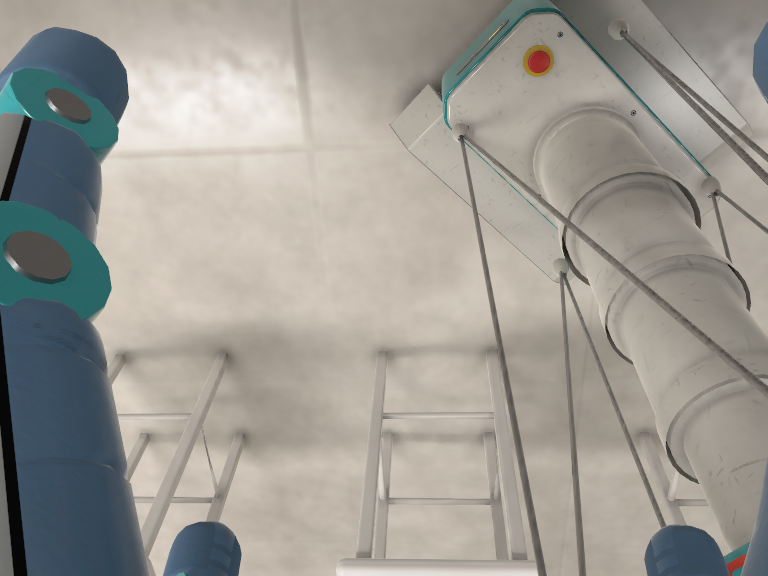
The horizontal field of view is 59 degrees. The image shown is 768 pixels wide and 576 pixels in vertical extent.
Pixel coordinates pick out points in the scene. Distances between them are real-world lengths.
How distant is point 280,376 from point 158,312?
1.085ft

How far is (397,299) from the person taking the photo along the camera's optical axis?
5.135ft

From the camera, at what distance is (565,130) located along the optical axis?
1054 millimetres

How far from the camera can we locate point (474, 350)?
1627mm

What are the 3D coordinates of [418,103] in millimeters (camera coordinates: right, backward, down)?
(62, -1236, -334)

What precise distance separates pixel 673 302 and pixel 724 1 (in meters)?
0.836

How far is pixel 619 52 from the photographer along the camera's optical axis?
1140 mm

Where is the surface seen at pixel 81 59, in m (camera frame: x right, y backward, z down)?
(-0.040, -0.091, -0.030)

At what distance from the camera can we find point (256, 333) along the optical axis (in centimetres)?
163.5

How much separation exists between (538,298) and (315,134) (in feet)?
2.013

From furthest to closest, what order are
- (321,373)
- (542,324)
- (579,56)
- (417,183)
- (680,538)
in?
(321,373) > (542,324) > (417,183) > (579,56) > (680,538)

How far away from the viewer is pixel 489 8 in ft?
4.058

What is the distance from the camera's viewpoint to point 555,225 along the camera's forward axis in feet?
3.907

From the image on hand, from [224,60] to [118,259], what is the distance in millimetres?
533

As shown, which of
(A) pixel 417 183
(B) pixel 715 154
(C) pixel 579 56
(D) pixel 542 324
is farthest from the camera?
(D) pixel 542 324

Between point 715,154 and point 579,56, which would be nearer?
point 579,56

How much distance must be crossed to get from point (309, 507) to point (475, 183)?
1120 millimetres

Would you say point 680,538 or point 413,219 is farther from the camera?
point 413,219

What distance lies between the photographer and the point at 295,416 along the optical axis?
1.764m

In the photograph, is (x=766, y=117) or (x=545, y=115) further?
(x=766, y=117)

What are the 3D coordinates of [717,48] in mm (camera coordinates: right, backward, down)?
(611, -1251, -439)

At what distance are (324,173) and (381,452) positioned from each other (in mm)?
618

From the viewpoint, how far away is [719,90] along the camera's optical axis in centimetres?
116.1
